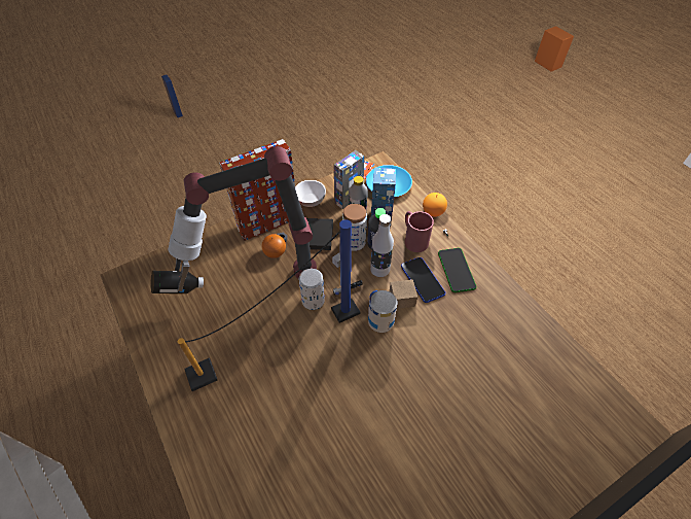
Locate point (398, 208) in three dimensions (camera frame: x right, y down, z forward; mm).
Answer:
(178, -172, 1607)

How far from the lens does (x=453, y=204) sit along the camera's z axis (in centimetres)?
260.1

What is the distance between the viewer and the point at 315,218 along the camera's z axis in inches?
61.07

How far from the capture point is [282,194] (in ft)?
3.761

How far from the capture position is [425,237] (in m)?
1.439

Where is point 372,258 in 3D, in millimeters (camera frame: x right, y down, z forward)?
(80, -2, 1392)

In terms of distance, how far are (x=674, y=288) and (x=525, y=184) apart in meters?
0.870

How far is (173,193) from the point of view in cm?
266.0

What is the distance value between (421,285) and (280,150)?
1.955ft

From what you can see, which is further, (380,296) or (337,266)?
(337,266)

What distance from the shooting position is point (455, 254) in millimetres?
1479

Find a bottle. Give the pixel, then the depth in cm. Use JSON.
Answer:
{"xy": [382, 248], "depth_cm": 132.9}

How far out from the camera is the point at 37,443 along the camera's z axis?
1.837 meters

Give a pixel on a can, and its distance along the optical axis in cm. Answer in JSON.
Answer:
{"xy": [382, 311], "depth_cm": 124.1}

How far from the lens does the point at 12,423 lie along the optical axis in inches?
74.08

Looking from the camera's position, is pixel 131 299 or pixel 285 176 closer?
pixel 285 176

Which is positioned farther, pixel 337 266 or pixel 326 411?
pixel 337 266

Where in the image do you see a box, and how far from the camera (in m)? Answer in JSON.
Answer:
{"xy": [404, 293], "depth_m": 1.342}

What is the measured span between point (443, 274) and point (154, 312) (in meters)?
0.863

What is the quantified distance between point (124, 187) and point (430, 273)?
6.632 ft
